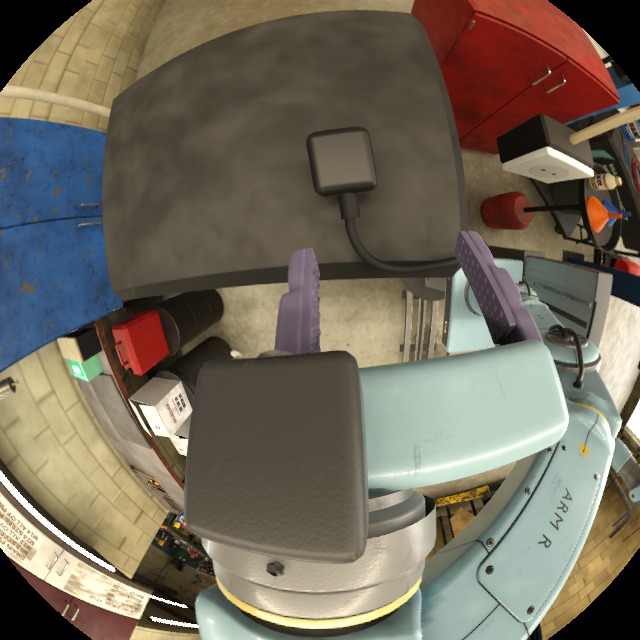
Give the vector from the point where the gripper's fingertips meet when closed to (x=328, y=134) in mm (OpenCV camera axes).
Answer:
(6, -68, -17)

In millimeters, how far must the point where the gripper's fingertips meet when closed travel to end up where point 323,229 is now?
54

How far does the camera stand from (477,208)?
130.6cm

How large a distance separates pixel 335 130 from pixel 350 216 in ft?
0.165

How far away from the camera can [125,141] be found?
13.9 cm

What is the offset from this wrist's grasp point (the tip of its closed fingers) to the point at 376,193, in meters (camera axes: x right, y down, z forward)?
(0.040, -0.057, 0.029)

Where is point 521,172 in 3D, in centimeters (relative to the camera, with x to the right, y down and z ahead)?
(22.9, -16.8, 16.1)

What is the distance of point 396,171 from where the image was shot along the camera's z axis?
137mm

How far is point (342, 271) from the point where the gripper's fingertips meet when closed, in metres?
0.061

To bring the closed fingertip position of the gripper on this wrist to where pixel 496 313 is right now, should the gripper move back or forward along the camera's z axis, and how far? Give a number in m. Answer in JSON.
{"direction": "back", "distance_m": 0.040}

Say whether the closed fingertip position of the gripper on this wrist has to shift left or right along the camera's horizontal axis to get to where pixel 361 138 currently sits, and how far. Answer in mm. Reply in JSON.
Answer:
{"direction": "right", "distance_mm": 23}

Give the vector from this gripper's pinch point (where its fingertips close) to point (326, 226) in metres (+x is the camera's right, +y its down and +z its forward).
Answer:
(0.006, -0.035, 0.042)

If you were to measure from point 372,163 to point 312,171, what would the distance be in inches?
1.27

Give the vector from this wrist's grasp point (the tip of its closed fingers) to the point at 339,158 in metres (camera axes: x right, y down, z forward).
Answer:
(0.012, -0.054, -0.012)

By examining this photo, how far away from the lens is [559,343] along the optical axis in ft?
0.489

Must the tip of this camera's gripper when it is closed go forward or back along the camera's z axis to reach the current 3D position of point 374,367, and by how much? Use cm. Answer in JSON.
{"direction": "back", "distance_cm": 5.5}

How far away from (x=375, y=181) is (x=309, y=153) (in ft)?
0.127

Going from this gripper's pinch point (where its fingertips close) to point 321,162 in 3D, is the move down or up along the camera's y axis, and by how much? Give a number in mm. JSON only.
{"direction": "up", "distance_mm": 52}

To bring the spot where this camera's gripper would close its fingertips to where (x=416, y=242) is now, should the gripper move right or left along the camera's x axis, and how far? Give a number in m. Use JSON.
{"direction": "right", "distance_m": 0.070}

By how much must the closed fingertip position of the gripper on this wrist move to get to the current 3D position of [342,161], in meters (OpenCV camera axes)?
(0.013, -0.052, -0.011)
